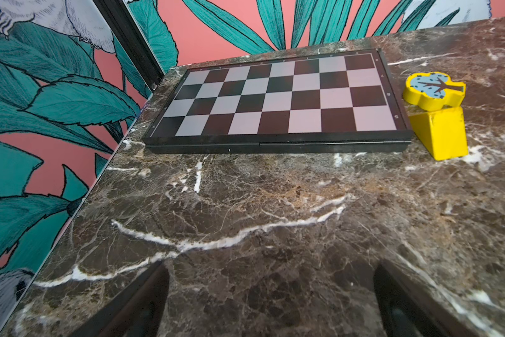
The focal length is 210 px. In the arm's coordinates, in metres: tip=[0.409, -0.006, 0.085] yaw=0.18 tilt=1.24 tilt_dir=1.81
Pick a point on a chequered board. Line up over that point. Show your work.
Chequered board: pixel (324, 94)
Spot straight below the gripper: (289, 306)
Gap right in the image ~ 0.054 m
Gap up in the image ~ 0.178 m
Image right, in the arm's axes = (cos(yaw), sin(yaw)) = (cos(0.18), sin(0.18)) = (0.984, 0.179)
Image up, in the arm's axes = (-sin(yaw), cos(yaw)) = (-0.179, 0.984)
Move = gap right * image right + gap up * image up = 0.054 * (0.984, 0.179) + 0.178 * (-0.179, 0.984) = (0.021, 0.185) m
New position = tip + move = (0.409, -0.006) + (0.021, 0.185) = (0.430, 0.179) m
Distance to move = sqrt(0.021**2 + 0.185**2) = 0.186 m
Already lined up (within 0.02 m)? 0.186 >= 0.02, so no
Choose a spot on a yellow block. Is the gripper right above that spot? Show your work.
Yellow block: pixel (439, 127)
Spot straight below the gripper: (289, 306)
Gap right in the image ~ 0.145 m
Gap up in the image ~ 0.117 m
Image right, in the arm's axes = (cos(yaw), sin(yaw)) = (cos(0.18), sin(0.18)) = (0.984, 0.179)
Image up, in the arm's axes = (-sin(yaw), cos(yaw)) = (-0.179, 0.984)
Move = gap right * image right + gap up * image up = 0.145 * (0.984, 0.179) + 0.117 * (-0.179, 0.984) = (0.122, 0.141) m
New position = tip + move = (0.409, -0.006) + (0.122, 0.141) = (0.531, 0.135) m
Distance to move = sqrt(0.122**2 + 0.141**2) = 0.186 m
Lined up (within 0.02 m)? 0.186 >= 0.02, so no
